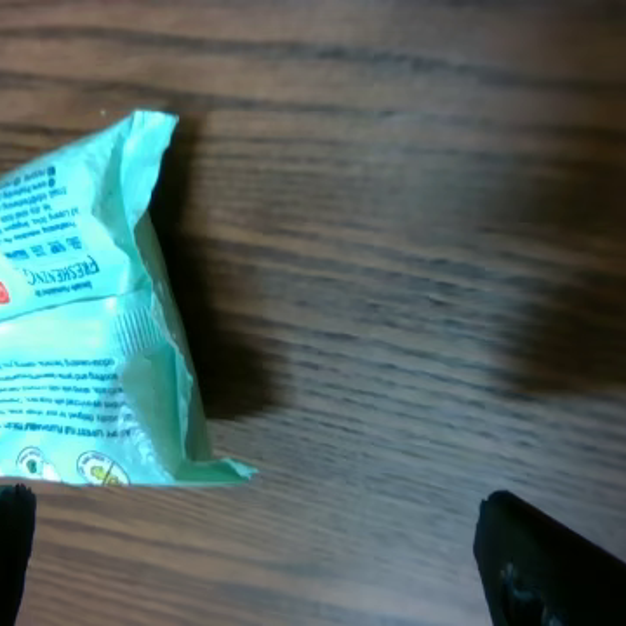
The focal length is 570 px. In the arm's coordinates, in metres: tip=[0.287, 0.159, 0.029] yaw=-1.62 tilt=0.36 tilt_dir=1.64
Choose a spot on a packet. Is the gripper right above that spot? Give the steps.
Packet: pixel (2, 287)
Where the gripper would land: (317, 395)
Offset right in the picture: about -0.064 m
Offset up in the picture: about 0.025 m
Picture right, in the arm's axes = (cos(yaw), sin(yaw)) = (cos(-1.62), sin(-1.62)) = (-0.049, -0.999)
Picture up, in the arm's axes = (-sin(yaw), cos(yaw)) = (0.999, -0.049)
Move = offset right * picture right + offset up * picture up = -0.064 * (-0.049, -0.999) + 0.025 * (0.999, -0.049) = (0.028, 0.063) m
New position = tip + move = (0.287, 0.159) + (0.028, 0.063) = (0.315, 0.222) m
Length of the move = sqrt(0.028^2 + 0.063^2) = 0.069 m
Lined up (within 0.02 m)? 0.069 >= 0.02, so no
